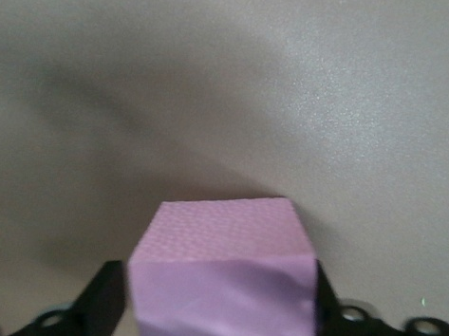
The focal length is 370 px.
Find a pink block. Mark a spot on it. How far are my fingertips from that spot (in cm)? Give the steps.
Where the fingertips would meet: at (213, 270), depth ≈ 16.4 cm
Pink block: at (221, 271), depth ≈ 10.7 cm
Ahead = object depth - fingertip depth = 10.7 - 16.4 = -5.7 cm
Right of the fingertips ≈ 0.6 cm
Down from the fingertips ≈ -2.0 cm
Distance = √(ahead² + right² + down²) = √((-5.7)² + 0.6² + (-2.0)²) = 6.1 cm
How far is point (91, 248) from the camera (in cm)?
17.4
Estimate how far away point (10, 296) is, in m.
0.177
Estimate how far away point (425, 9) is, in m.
0.158
